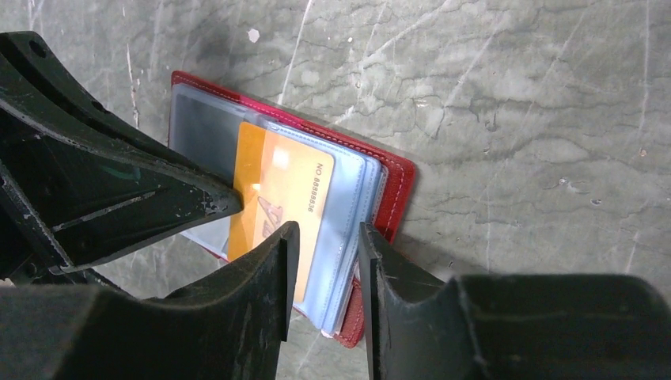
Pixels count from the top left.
Along the line the hand is pointing, how far ahead of the fingertips does the tan credit card at (282, 168) lie?
1) 150 mm
2) 33 mm
3) 71 mm

2

Along the line the hand is pointing, how far ahead of the fingertips does the red cover at (399, 165) lie, in millimetres? A rough figure will do.

16 mm

Along the line the hand is pointing, how far ahead of the fingertips does the wallet at (376, 178) lie?
1) 28 mm
2) 57 mm
3) 14 mm

3

What direction, left or right, puts the gripper in line with the wallet at (376, 178)?
1) right
2) left

1

Which way should the end effector shift to line up with the tan credit card at (282, 168), left or right?
1) left
2) right

1

Find the left/right offset of the red cover at (399, 165) relative to the tips of the gripper.
1) right: 29 mm
2) left: 29 mm

1

